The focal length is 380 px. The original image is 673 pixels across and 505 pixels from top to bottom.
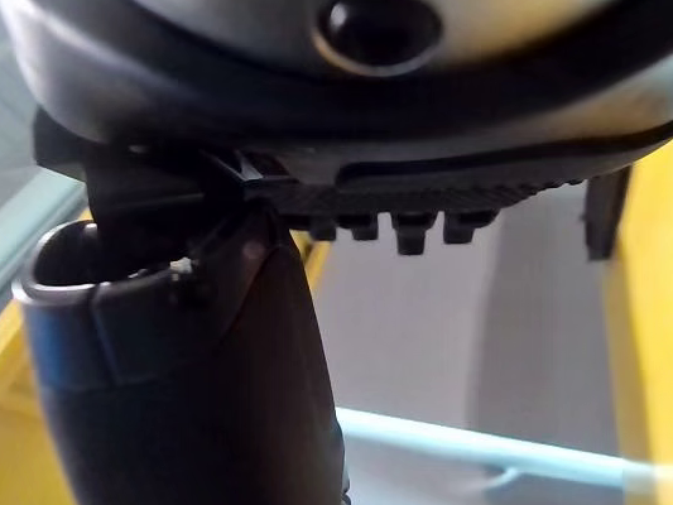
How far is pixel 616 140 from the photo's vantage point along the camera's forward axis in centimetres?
6.0

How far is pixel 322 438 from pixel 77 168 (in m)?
0.066

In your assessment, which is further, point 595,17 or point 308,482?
point 308,482

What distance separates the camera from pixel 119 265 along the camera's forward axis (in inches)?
2.49

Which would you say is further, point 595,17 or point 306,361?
point 306,361

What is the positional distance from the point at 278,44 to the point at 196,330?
38 millimetres

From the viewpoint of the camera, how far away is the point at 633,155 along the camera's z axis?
0.063 meters

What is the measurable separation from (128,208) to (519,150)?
0.205 ft

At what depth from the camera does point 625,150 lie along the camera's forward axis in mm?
62

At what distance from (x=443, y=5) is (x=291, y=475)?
75 millimetres

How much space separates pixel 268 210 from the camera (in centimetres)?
6.9

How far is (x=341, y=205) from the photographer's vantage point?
79mm

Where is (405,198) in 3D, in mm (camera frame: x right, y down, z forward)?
(14, -11, 76)

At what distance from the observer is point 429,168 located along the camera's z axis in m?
0.064

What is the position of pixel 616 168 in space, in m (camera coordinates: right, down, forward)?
(0.048, -0.014, 0.065)

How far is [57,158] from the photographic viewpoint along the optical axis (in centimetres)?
6.5

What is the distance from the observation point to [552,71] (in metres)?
0.051

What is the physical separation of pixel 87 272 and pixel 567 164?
0.264ft

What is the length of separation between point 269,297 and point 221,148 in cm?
2.4

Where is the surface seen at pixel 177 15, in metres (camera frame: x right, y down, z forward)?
(-0.019, -0.028, 0.048)
